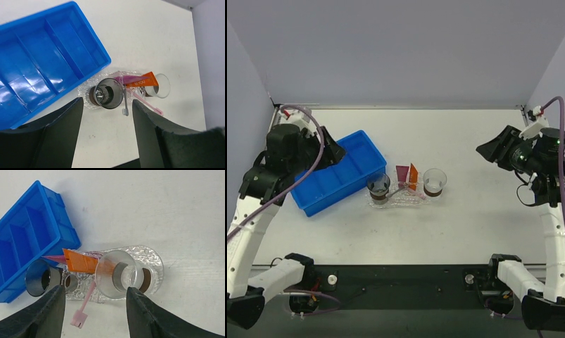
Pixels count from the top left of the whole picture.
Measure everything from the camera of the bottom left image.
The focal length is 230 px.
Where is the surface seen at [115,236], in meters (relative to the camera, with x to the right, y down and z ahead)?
(0.006, -0.040, 0.523)

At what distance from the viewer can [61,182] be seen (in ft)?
2.14

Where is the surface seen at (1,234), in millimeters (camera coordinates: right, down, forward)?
(-343, -61, 678)

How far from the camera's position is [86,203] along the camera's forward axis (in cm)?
58.8

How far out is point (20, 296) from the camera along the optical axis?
666 mm

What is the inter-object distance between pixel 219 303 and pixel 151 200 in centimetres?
24.6

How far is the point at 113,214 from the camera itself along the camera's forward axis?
53.6 centimetres

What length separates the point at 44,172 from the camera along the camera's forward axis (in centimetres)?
70.3

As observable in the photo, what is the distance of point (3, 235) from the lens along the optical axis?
2.250ft

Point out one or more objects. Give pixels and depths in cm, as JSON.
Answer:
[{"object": "tray", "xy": [154, 259], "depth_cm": 46.2}]

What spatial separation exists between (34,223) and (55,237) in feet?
0.23

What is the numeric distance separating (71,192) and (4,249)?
0.938 feet

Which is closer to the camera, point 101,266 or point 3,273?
point 101,266

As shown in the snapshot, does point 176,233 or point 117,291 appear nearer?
point 117,291

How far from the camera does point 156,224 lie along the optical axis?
0.48 m

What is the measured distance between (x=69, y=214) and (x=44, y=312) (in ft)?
1.79

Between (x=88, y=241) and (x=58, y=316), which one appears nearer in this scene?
(x=58, y=316)

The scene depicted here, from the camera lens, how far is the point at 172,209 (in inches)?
18.23
